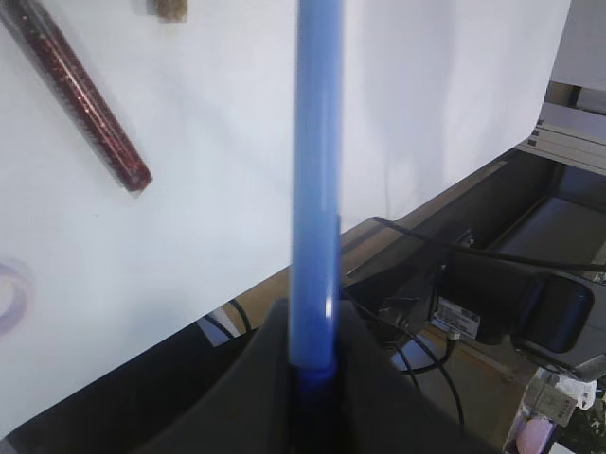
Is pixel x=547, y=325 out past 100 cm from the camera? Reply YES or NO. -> NO
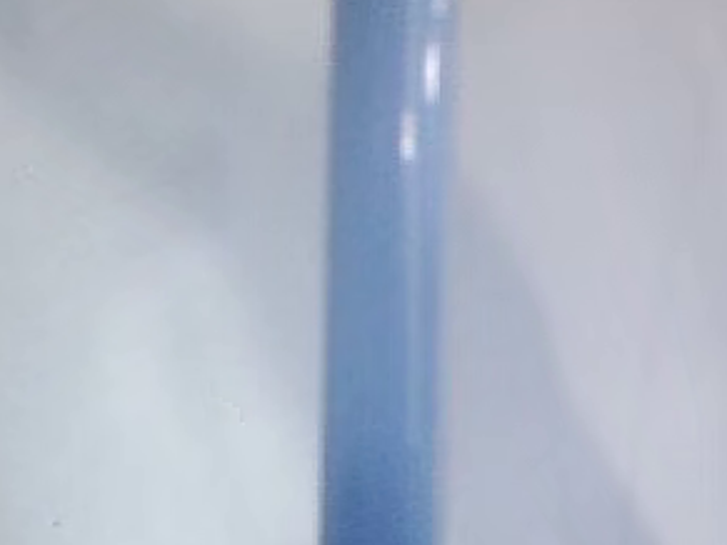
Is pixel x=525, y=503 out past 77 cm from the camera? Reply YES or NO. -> NO
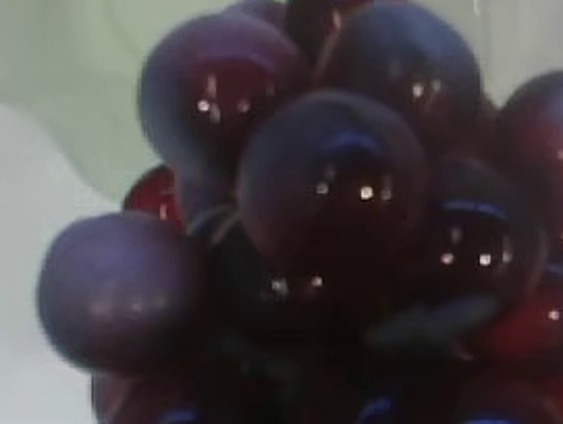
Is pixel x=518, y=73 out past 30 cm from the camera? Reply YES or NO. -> YES
